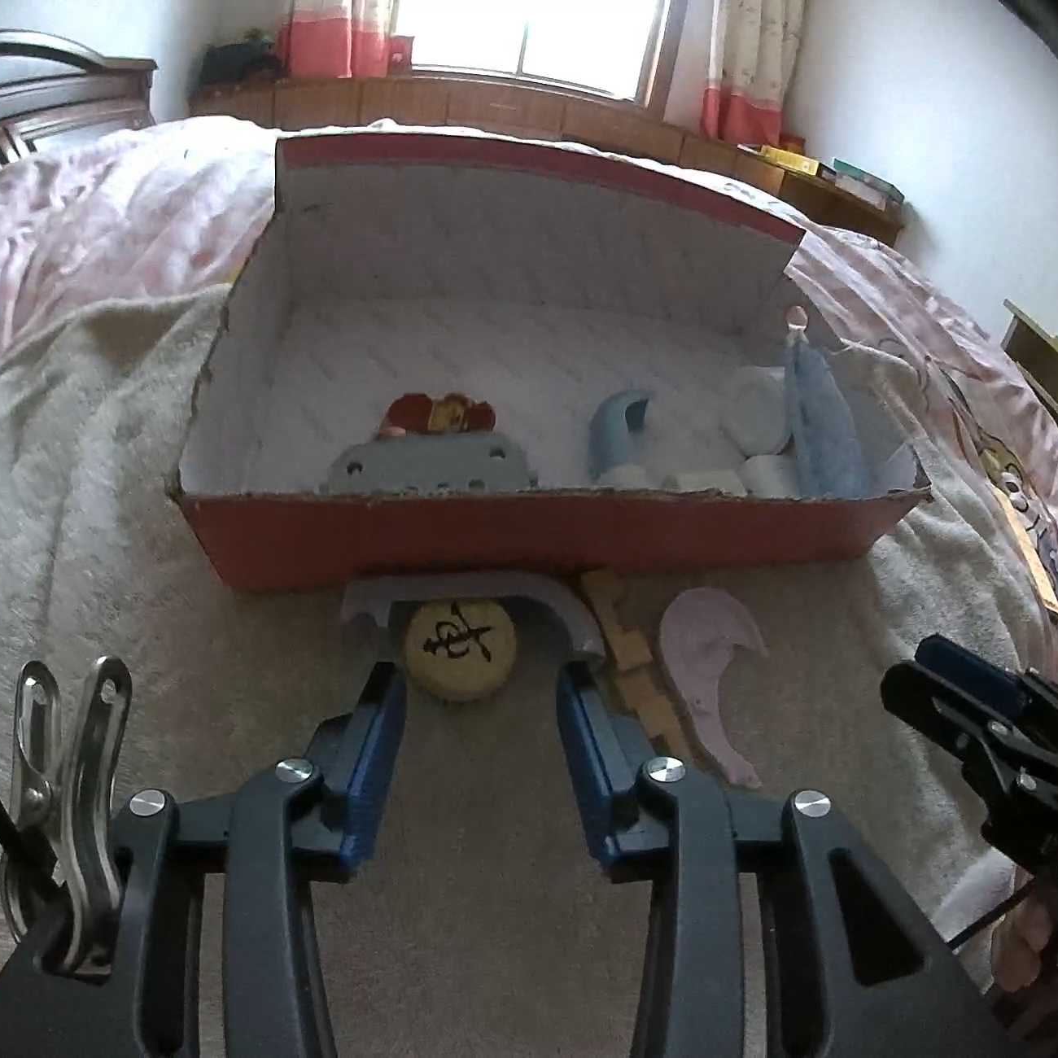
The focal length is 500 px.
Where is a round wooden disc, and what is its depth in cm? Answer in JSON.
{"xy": [459, 649], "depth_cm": 13.2}
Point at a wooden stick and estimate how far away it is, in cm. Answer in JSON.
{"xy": [626, 651], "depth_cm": 14.0}
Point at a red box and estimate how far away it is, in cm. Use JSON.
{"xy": [540, 534], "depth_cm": 12.9}
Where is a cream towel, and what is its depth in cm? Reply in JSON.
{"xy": [76, 505], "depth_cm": 14.2}
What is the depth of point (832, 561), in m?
0.185
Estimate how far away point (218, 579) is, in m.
0.143
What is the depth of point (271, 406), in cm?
18.1
